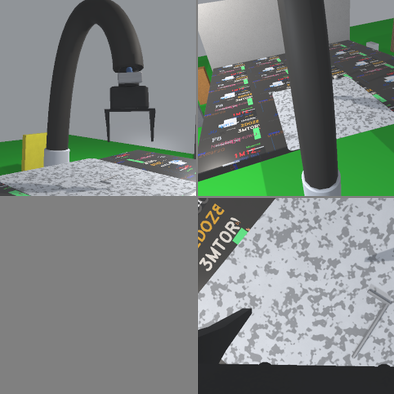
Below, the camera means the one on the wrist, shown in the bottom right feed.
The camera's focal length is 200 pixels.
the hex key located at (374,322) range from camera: 23.2 centimetres
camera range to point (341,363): 24.8 centimetres
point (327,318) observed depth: 24.6 centimetres
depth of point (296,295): 25.1 centimetres
